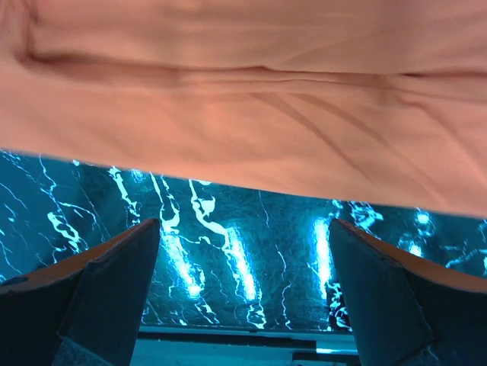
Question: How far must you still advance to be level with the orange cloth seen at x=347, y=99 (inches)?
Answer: about 3.6 inches

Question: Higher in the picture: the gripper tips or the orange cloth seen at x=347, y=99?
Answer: the orange cloth seen at x=347, y=99

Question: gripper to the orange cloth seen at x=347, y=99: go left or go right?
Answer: right

